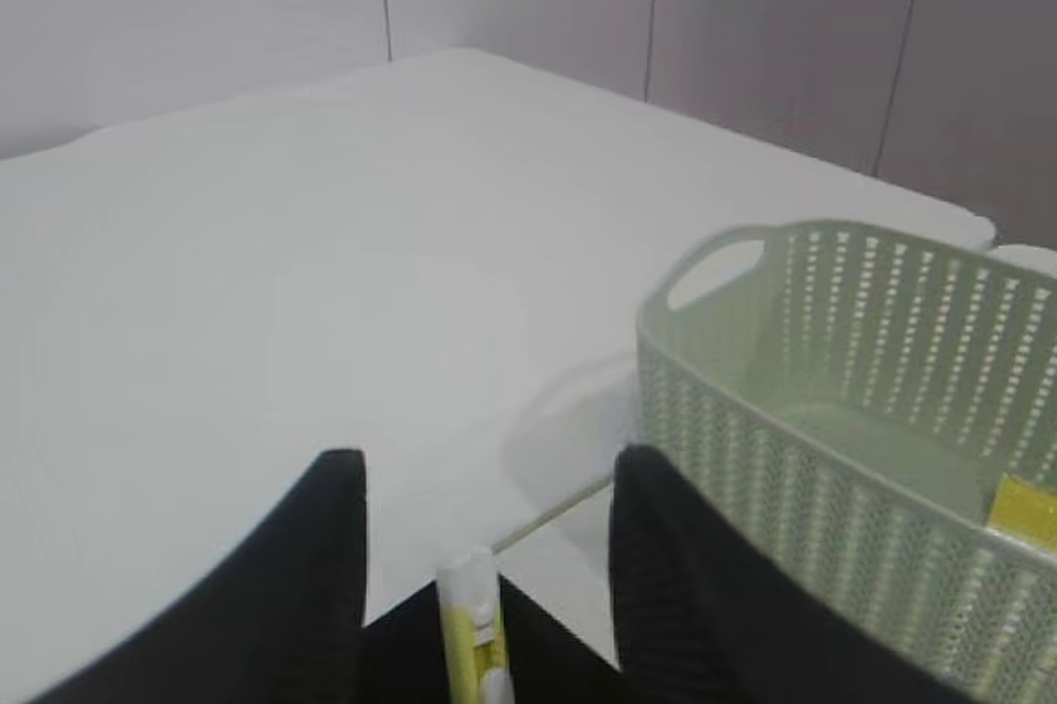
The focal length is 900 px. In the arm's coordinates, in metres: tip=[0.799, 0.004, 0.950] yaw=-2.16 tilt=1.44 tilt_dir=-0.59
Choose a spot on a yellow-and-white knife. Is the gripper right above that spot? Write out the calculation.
Yellow-and-white knife: pixel (475, 655)
Where the gripper would land: below the picture
Offset right in the picture ≈ -0.001 m
Offset up in the picture ≈ 0.052 m
Picture right, in the arm's axes = (cos(yaw), sin(yaw)) = (cos(-2.16), sin(-2.16)) = (-0.556, -0.831)
Picture up, in the arm's axes = (-sin(yaw), cos(yaw)) = (0.831, -0.556)
Move = offset right * picture right + offset up * picture up = -0.001 * (-0.556, -0.831) + 0.052 * (0.831, -0.556) = (0.044, -0.028) m
Target = tip + move = (0.799, 0.004) + (0.044, -0.028) = (0.843, -0.024) m
Length of the move = sqrt(0.044^2 + (-0.028)^2) = 0.052 m
Lined up (within 0.02 m)? 0.052 >= 0.02, so no
